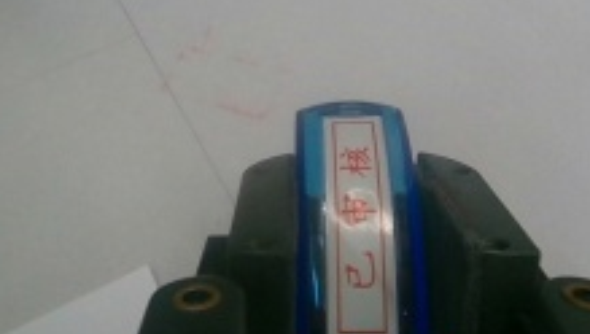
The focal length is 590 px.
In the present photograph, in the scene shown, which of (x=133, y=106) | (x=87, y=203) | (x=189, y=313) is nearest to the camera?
(x=189, y=313)

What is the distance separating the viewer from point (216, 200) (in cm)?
19.5

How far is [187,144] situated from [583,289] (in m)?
0.16

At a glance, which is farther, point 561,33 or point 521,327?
point 561,33

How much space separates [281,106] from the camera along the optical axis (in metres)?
0.21

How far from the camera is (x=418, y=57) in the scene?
0.730ft

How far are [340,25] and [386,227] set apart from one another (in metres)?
0.16

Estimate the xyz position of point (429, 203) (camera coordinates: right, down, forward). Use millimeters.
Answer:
(20, 6, 88)

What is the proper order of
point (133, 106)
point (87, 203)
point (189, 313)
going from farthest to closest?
point (133, 106)
point (87, 203)
point (189, 313)

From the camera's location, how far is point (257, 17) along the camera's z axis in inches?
9.38

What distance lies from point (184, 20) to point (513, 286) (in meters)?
0.20

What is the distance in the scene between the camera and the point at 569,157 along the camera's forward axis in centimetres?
19.5

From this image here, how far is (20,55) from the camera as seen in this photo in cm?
23.4

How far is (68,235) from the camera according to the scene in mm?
191

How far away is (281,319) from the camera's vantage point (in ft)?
0.25

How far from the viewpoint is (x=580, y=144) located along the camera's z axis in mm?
198

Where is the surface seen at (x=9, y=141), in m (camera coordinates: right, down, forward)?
(-0.103, -0.009, 0.213)

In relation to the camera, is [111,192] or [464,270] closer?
[464,270]

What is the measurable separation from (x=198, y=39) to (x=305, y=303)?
170 millimetres

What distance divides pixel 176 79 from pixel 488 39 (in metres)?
0.12

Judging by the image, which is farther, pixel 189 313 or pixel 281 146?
pixel 281 146

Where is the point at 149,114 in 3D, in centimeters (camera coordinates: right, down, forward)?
(-5.3, -1.9, 21.5)
